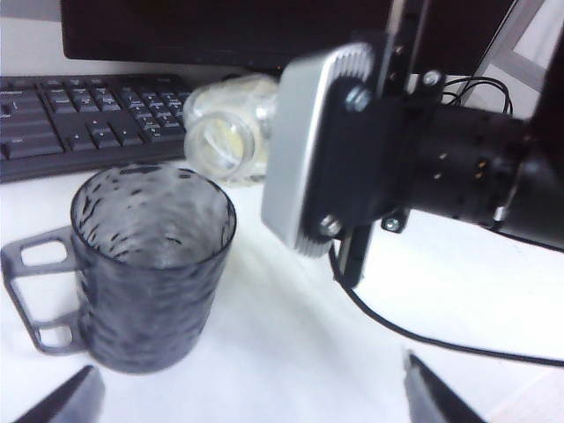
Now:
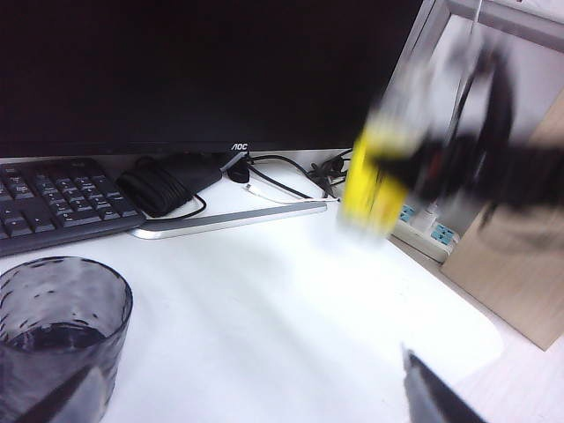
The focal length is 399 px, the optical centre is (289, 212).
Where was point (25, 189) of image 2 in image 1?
[112, 100]
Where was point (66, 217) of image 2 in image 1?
[154, 132]
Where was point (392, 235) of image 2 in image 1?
hidden
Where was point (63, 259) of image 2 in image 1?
[157, 166]
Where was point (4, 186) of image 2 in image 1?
[91, 96]
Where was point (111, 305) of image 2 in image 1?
[210, 224]
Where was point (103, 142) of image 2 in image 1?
[191, 50]
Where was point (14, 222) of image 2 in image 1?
[102, 133]
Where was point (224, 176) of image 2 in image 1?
hidden
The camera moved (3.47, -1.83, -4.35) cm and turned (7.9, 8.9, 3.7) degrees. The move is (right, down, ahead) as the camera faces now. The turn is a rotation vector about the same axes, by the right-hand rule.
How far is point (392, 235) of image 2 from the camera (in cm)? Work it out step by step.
Match in image 1: hidden, so can't triangulate
Depth by eye ≈ 77.1 cm
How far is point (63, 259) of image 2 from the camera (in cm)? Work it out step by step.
Match in image 1: (157, 166)
Lens distortion: small
With the camera's turn undone = (157, 166) rotated by (-7.9, -8.9, -3.7) degrees = (84, 231)
Disparity in y = 231 - 259 = -28 px
Pixels from centre = 231 - 212 = 19 px
Depth = (focal length · move down - pixels from centre · move ahead) / disparity = (399 · (-1.83) - 19 · (-4.35)) / (-28) = (-730.17 - (-82.65)) / (-28) = -647.52 / (-28) = 23.1 cm
